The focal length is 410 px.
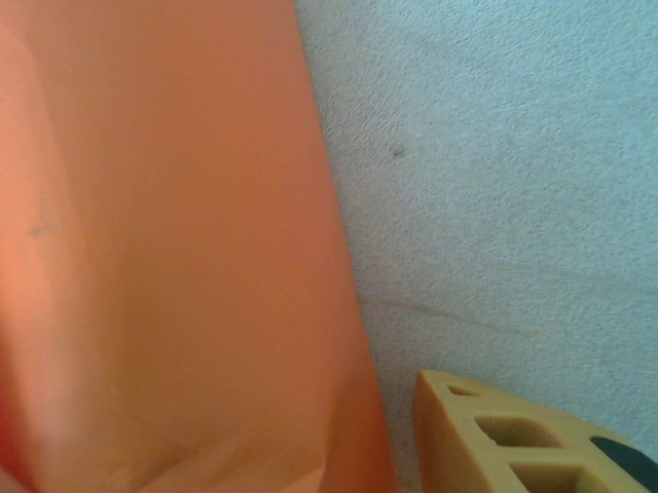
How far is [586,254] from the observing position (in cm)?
7.7

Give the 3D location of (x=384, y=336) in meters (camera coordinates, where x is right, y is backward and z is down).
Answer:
(0.014, -0.096, 0.022)

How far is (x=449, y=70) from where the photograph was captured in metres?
0.083

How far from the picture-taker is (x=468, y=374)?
89 mm

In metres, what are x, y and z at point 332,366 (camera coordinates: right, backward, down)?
(0.001, -0.078, 0.024)

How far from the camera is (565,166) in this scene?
7.7cm

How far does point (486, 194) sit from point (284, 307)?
0.047 metres

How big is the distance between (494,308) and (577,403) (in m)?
0.024

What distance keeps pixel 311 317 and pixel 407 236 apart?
0.030 m

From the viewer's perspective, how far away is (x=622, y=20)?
0.232 ft

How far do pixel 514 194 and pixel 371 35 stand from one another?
46 millimetres

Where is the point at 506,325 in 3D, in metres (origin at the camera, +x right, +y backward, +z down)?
(0.038, -0.084, 0.017)

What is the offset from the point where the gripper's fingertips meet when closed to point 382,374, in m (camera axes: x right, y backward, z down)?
(0.013, -0.004, -0.002)

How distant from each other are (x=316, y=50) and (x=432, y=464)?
0.303ft

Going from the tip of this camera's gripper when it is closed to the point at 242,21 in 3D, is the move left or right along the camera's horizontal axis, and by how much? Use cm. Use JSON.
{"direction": "left", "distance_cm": 1.8}

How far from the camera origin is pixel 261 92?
8.1 cm

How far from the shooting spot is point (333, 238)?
0.088m

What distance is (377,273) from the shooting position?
0.095 m

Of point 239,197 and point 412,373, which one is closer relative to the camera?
point 239,197

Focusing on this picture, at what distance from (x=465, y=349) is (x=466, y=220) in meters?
0.028

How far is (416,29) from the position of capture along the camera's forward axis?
85mm

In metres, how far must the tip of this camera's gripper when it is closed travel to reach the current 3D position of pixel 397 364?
0.017
